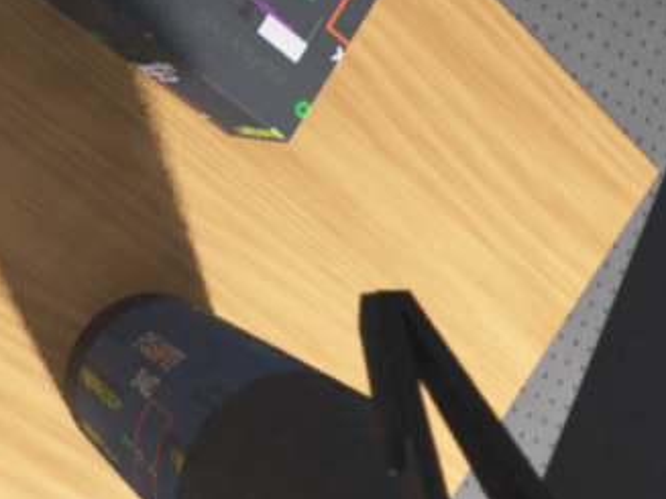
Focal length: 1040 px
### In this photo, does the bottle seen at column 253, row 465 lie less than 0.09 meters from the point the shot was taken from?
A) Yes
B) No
B) No

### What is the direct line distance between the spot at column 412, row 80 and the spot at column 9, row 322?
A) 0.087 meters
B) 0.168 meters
B) 0.168 meters

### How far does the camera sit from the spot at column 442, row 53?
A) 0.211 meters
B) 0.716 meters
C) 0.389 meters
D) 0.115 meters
C) 0.389 meters

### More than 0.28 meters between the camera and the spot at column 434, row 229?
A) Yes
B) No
A) Yes

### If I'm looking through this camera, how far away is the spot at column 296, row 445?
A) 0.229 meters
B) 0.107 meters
A) 0.229 meters

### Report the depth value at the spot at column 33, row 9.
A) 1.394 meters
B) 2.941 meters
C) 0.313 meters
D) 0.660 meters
C) 0.313 meters

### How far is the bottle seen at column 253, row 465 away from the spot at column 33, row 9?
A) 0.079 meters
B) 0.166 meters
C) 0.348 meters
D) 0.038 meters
B) 0.166 meters

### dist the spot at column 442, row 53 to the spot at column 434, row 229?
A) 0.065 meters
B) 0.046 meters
A) 0.065 meters

